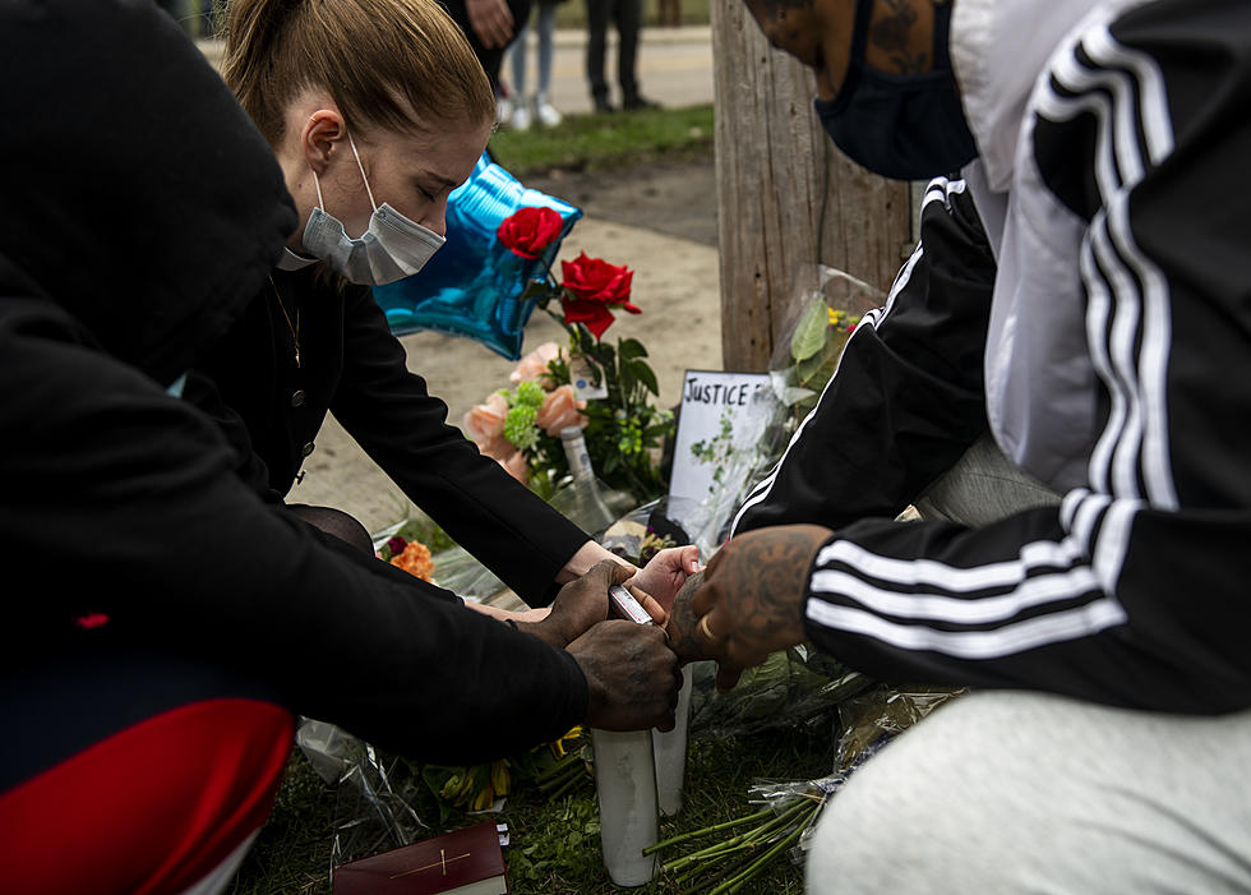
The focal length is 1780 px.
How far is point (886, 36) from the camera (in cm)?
143.0
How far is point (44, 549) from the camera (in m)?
1.29
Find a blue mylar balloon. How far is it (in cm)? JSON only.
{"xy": [476, 266], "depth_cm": 232.3}
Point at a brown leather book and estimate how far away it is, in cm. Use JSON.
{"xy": [432, 867], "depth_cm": 169.1}
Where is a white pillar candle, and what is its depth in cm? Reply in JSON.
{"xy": [627, 803], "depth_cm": 168.3}
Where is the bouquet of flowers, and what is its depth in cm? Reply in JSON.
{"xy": [576, 379], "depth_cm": 230.3}
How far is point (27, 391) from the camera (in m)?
1.27
